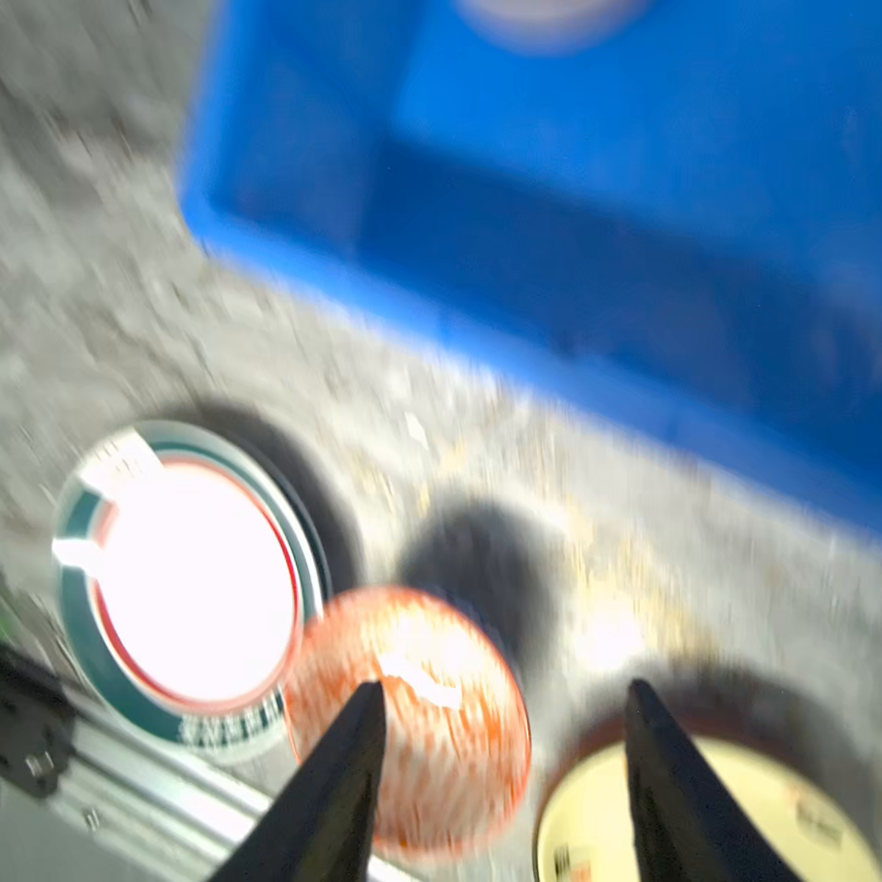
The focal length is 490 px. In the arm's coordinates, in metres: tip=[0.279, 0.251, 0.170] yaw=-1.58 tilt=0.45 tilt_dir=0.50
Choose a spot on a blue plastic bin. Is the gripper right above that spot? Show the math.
Blue plastic bin: pixel (843, 237)
Spot straight below the gripper: (570, 507)
Error right in the picture: about 0.115 m
Error up in the picture: about 0.116 m
Picture right, in the arm's axes = (cos(yaw), sin(yaw)) = (cos(-1.58), sin(-1.58)) = (-0.009, -1.000)
Picture up, in the arm's axes = (-sin(yaw), cos(yaw)) = (1.000, -0.009)
Move = error right * picture right + error up * picture up = 0.115 * (-0.009, -1.000) + 0.116 * (1.000, -0.009) = (0.115, -0.116) m
Target = tip + move = (0.279, 0.251) + (0.115, -0.116) = (0.394, 0.135) m
Distance to move = sqrt(0.115^2 + (-0.116)^2) = 0.163 m
Lined up (within 0.02 m)? 0.163 >= 0.02, so no
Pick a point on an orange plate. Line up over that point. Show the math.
Orange plate: pixel (392, 635)
Spot straight below the gripper: (570, 507)
Error right in the picture: about -0.078 m
Error up in the picture: about -0.050 m
Picture right, in the arm's axes = (cos(yaw), sin(yaw)) = (cos(-1.58), sin(-1.58)) = (-0.009, -1.000)
Picture up, in the arm's axes = (-sin(yaw), cos(yaw)) = (1.000, -0.009)
Move = error right * picture right + error up * picture up = -0.078 * (-0.009, -1.000) + (-0.050) * (1.000, -0.009) = (-0.049, 0.078) m
Target = tip + move = (0.279, 0.251) + (-0.049, 0.078) = (0.230, 0.329) m
Distance to move = sqrt((-0.049)^2 + 0.078^2) = 0.092 m
Lined up already (within 0.02 m)? 0.092 >= 0.02, so no
